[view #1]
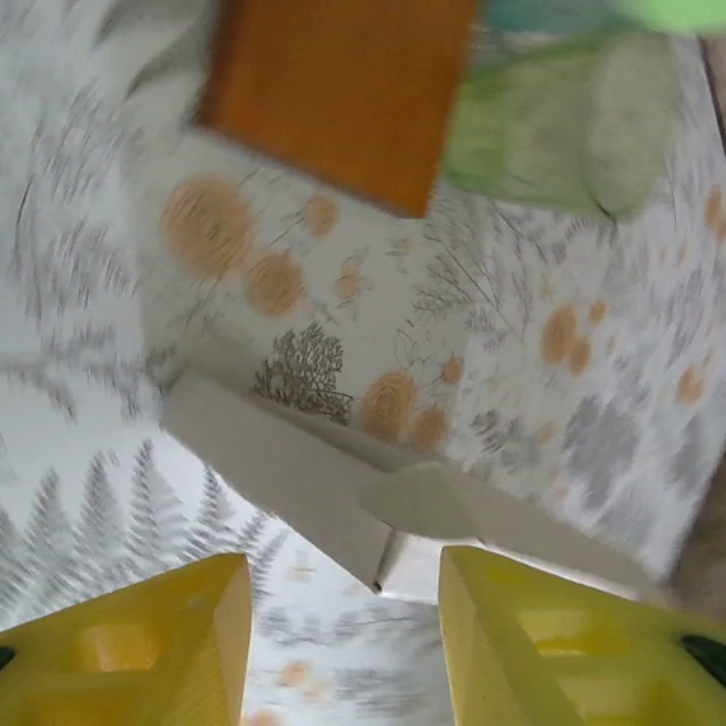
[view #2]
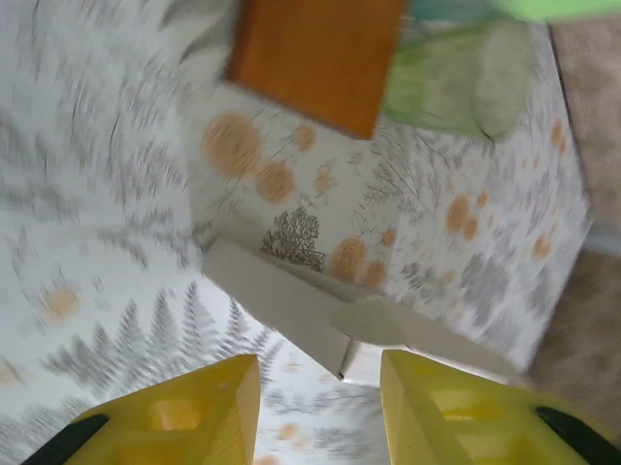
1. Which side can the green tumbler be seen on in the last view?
right
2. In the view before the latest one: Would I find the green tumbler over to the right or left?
right
